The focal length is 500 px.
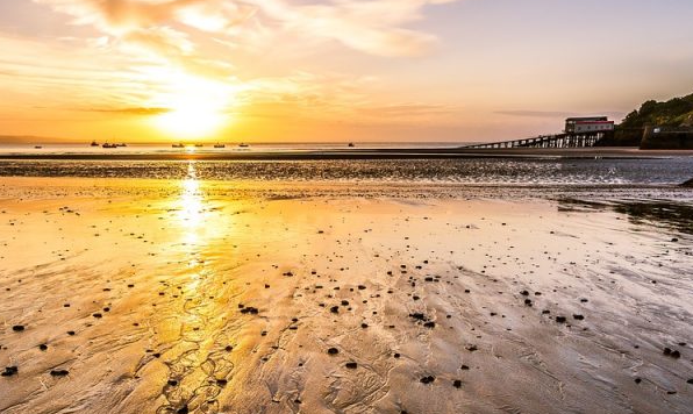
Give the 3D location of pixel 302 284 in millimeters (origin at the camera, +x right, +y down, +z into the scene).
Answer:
(-1004, 1751, 11023)

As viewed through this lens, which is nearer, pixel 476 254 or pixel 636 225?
pixel 476 254

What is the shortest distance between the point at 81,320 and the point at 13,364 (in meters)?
1.83

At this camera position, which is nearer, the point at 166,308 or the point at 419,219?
the point at 166,308

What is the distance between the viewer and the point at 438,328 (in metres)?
8.52

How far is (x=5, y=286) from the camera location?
33.1 ft

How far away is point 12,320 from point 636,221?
22.5 meters

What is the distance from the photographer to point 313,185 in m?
38.3

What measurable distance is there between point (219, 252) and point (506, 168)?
5437 centimetres

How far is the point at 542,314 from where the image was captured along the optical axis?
30.7 feet

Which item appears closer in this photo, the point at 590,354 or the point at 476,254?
the point at 590,354

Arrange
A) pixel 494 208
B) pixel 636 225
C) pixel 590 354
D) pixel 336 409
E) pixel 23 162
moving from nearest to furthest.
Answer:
1. pixel 336 409
2. pixel 590 354
3. pixel 636 225
4. pixel 494 208
5. pixel 23 162

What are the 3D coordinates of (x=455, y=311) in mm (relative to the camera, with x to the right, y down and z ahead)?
(1993, 1974, 9428)

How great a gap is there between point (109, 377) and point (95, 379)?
0.17 m

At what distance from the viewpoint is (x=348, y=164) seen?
6821 centimetres

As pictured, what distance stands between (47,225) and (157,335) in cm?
1331

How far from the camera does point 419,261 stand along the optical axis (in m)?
13.5

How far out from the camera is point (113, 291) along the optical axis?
10.0m

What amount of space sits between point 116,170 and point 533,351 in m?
56.2

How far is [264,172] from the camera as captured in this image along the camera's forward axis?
5293 cm

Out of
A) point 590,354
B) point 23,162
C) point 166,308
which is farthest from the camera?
point 23,162

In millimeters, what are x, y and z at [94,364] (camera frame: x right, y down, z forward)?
(-3578, 2231, 6585)

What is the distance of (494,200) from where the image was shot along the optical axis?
1140 inches
